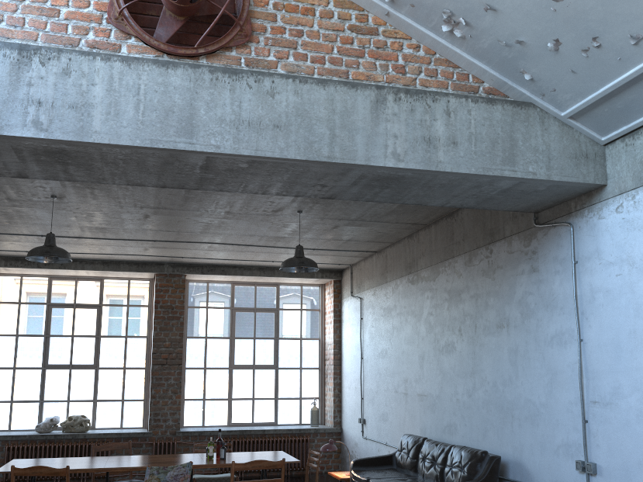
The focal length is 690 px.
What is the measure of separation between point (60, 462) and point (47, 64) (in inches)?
185

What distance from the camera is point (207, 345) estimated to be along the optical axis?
44.9 feet

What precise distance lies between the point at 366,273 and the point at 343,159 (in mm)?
7076

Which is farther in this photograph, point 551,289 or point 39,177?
point 551,289

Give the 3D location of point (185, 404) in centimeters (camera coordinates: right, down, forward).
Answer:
(-264, 318, 1339)

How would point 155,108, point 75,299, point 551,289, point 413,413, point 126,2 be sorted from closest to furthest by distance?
point 155,108
point 126,2
point 551,289
point 413,413
point 75,299

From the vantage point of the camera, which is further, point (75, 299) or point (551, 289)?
point (75, 299)

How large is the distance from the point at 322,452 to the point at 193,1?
973 centimetres

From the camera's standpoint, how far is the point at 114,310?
1339 cm

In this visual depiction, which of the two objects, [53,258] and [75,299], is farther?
[75,299]

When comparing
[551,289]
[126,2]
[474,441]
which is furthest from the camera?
[474,441]

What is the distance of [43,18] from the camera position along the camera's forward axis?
196 inches

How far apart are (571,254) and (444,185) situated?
4.73ft

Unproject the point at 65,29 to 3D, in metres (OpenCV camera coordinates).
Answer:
(-1.84, -1.52, 5.01)

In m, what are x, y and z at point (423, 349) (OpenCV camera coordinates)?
(1.42, 1.51, 9.49)

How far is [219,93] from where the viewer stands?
510 centimetres

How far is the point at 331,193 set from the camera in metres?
6.13

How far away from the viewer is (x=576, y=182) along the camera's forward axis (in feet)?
18.8

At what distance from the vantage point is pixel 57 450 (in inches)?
464

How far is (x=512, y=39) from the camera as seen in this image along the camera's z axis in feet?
17.1

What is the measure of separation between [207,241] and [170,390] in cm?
343

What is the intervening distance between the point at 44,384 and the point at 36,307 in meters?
1.44

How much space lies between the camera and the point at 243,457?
796cm
